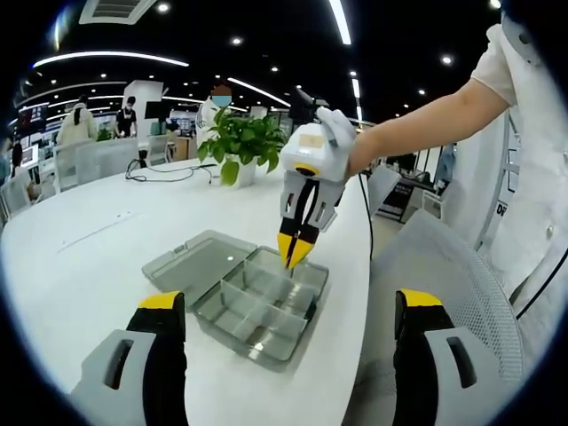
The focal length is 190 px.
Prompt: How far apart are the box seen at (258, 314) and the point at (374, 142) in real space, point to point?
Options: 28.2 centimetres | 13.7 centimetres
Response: 28.2 centimetres

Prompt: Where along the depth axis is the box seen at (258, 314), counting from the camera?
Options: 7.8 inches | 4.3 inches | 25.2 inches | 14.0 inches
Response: 7.8 inches

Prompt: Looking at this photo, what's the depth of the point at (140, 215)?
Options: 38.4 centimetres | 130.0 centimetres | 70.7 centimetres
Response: 38.4 centimetres

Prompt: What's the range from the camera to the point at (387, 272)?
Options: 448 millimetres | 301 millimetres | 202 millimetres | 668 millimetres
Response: 301 millimetres

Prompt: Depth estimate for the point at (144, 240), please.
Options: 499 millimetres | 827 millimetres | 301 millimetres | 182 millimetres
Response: 301 millimetres

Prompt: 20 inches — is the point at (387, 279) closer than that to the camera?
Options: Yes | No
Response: Yes

